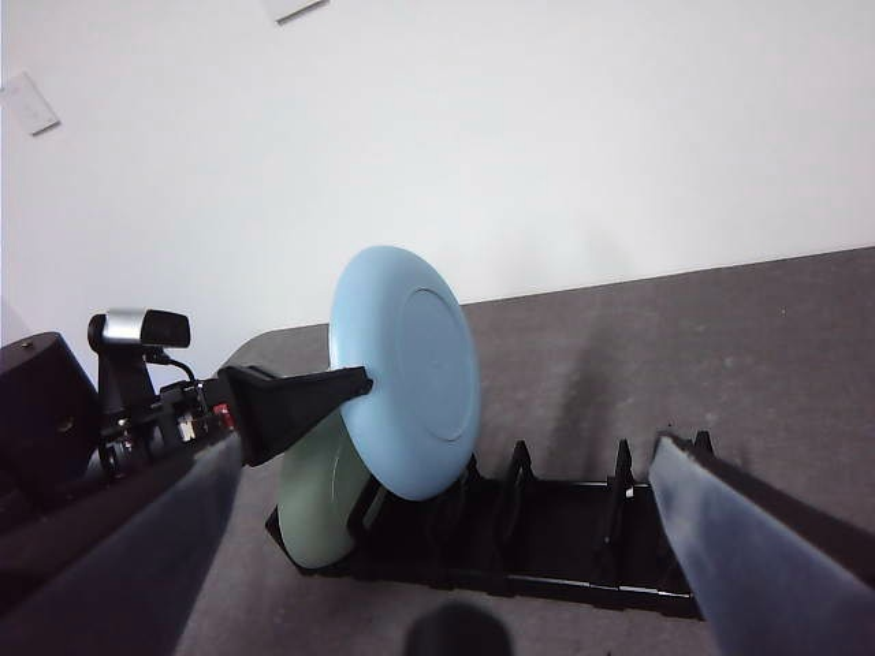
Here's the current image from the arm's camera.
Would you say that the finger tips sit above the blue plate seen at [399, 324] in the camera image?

no

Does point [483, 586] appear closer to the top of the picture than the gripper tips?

no

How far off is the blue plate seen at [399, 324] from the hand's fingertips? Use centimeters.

30.5

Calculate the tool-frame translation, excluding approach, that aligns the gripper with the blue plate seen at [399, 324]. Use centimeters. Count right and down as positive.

[-3.4, 8.4]

